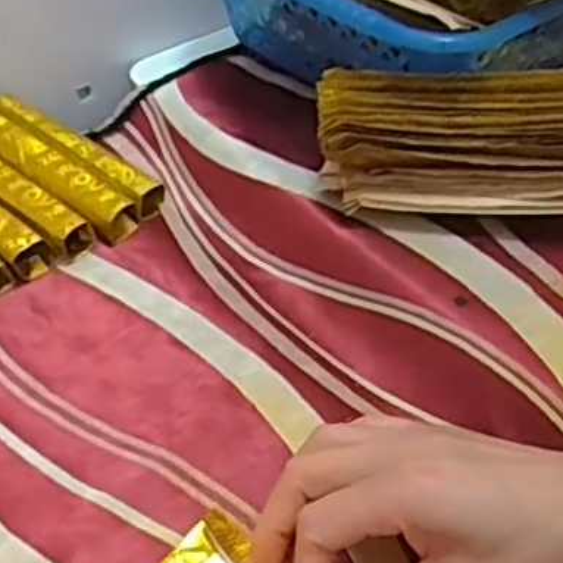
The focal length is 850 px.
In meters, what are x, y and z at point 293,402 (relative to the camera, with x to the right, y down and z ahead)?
(0.006, 0.055, 0.388)

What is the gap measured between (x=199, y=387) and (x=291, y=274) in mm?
92

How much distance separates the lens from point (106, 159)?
0.50m

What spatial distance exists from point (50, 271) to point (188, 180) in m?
0.10

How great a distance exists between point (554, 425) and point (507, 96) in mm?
176

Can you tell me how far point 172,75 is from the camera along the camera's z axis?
57.4 centimetres

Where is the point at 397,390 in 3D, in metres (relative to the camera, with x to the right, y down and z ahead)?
(0.056, 0.053, 0.405)

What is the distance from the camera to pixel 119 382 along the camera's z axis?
40.9 centimetres

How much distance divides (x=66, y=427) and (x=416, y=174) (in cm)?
21.9

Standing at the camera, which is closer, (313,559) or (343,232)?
(313,559)

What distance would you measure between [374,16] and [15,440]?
0.869ft

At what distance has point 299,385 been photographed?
15.51 inches

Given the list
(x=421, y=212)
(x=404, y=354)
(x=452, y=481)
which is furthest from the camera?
(x=421, y=212)

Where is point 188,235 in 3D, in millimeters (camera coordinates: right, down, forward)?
(-50, -25, 488)

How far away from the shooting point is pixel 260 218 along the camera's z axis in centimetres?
49.1

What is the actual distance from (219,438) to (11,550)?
0.09m

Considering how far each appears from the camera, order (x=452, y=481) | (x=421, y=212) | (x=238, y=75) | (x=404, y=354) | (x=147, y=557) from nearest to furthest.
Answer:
(x=452, y=481), (x=147, y=557), (x=404, y=354), (x=421, y=212), (x=238, y=75)

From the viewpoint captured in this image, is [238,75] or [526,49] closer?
[526,49]

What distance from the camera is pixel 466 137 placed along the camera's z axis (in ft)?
1.40

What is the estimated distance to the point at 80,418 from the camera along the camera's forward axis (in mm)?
393

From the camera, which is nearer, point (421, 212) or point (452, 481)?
point (452, 481)

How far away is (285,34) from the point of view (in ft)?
1.74

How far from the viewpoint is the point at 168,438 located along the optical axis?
0.38 m
